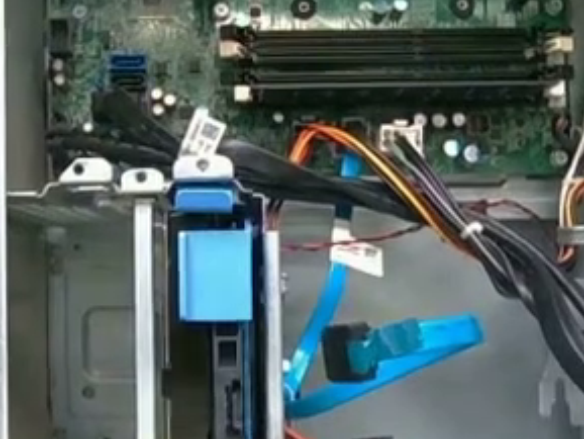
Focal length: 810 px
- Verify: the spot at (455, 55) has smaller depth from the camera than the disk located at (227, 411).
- nope
